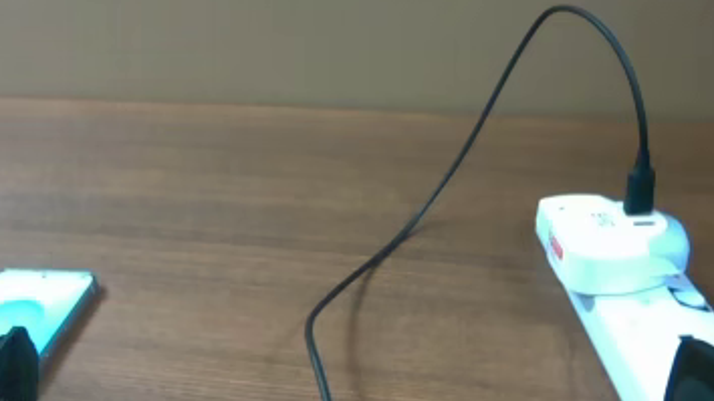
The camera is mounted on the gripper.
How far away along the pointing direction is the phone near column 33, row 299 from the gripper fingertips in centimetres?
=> 23.4 centimetres
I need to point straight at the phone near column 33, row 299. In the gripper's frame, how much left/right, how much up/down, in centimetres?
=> Left: 19.0 centimetres; down: 18.0 centimetres
